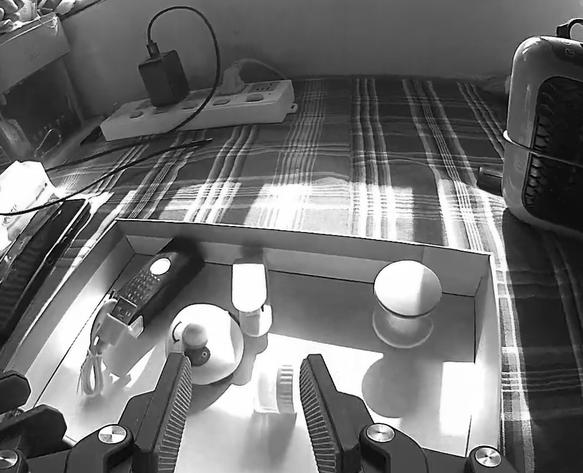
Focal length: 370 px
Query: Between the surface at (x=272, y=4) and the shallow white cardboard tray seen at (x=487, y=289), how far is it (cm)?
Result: 44.1 centimeters.
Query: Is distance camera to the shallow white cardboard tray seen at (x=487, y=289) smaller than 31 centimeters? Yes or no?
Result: Yes.
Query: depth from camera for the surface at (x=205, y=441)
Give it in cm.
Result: 15.3 centimeters.
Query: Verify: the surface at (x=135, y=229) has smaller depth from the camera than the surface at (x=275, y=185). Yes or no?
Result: Yes.
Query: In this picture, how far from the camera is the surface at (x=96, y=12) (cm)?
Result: 44.5 centimeters.
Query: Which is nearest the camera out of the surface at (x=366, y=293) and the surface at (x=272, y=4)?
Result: The surface at (x=366, y=293).
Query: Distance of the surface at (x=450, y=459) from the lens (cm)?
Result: 7.2 centimeters.
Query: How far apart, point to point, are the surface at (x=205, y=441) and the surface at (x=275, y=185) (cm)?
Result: 20.4 centimeters.
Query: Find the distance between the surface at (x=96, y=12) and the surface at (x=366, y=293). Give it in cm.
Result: 57.4 centimeters.
